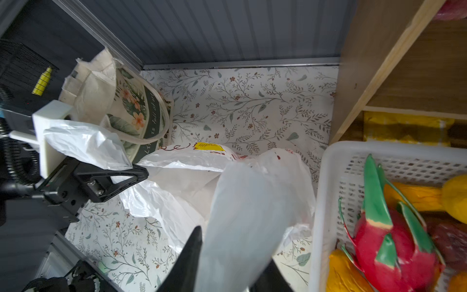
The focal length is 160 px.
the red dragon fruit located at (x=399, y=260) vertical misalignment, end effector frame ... down: 14 cm
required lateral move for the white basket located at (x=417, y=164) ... right
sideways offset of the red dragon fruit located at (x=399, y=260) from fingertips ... right: 23 cm
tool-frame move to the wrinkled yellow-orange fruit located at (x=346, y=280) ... right: 19 cm, then down: 21 cm, then forward: 8 cm
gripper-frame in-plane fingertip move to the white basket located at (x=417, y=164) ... right: 31 cm, then down: 6 cm
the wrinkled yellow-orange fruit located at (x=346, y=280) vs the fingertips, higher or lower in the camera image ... lower
